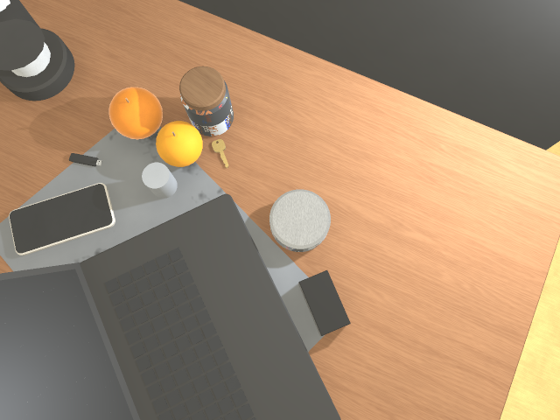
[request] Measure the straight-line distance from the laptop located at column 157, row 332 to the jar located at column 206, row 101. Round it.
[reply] In the real scene, the laptop located at column 157, row 332 and the jar located at column 206, row 101 are separated by 0.32m, point to point.
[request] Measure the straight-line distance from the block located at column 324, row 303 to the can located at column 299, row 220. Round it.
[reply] In the real scene, the block located at column 324, row 303 and the can located at column 299, row 220 are separated by 0.12m, point to point.
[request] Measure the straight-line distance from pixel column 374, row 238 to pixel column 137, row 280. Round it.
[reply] In the real scene, pixel column 374, row 238 and pixel column 137, row 280 are separated by 0.34m, point to point.
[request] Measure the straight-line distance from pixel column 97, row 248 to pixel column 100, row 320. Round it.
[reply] In the real scene, pixel column 97, row 248 and pixel column 100, row 320 are separated by 0.10m, point to point.
